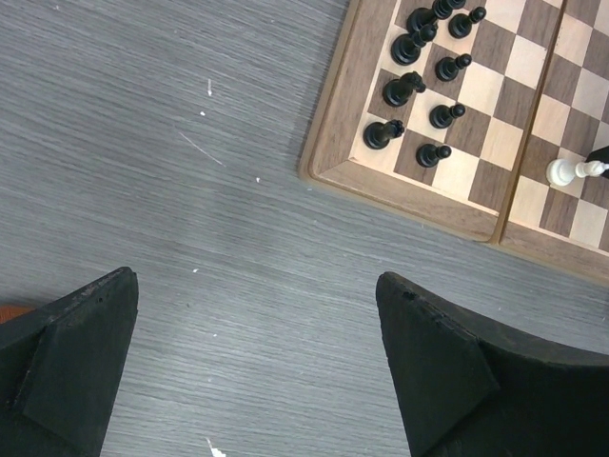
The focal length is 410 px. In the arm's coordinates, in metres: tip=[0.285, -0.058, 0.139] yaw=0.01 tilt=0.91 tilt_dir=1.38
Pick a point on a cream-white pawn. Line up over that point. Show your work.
Cream-white pawn: at (563, 170)
Where the gripper would land: (212, 260)
Error right in the image ≈ 0.244 m
Error up in the image ≈ 0.062 m
Image right, in the arm's axes = (cos(yaw), sin(yaw)) = (cos(0.01), sin(0.01)) = (1.000, 0.010)
Image up, in the arm's axes = (-sin(yaw), cos(yaw)) = (-0.010, 1.000)
Move = error right × image right + error up × image up = 0.244 × (1.000, 0.010) + 0.062 × (-0.010, 1.000) = (0.243, 0.064) m
New position = tip + move = (0.285, -0.058) + (0.243, 0.064) = (0.528, 0.006) m
Length of the move = √(0.243² + 0.064²) = 0.251 m
Lined up before moving (within 0.02 m)? 0.251 ≥ 0.02, so no
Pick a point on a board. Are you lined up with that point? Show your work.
Board: at (451, 194)
Where the gripper would land: (212, 260)
Error right in the image ≈ 0.159 m
Error up in the image ≈ 0.044 m
Image right, in the arm's axes = (cos(yaw), sin(yaw)) = (cos(0.01), sin(0.01)) = (1.000, 0.010)
Image up, in the arm's axes = (-sin(yaw), cos(yaw)) = (-0.010, 1.000)
Move = error right × image right + error up × image up = 0.159 × (1.000, 0.010) + 0.044 × (-0.010, 1.000) = (0.159, 0.046) m
New position = tip + move = (0.285, -0.058) + (0.159, 0.046) = (0.444, -0.012) m
Length of the move = √(0.159² + 0.046²) = 0.166 m
Lined up (within 0.02 m)? 0.166 ≥ 0.02, so no
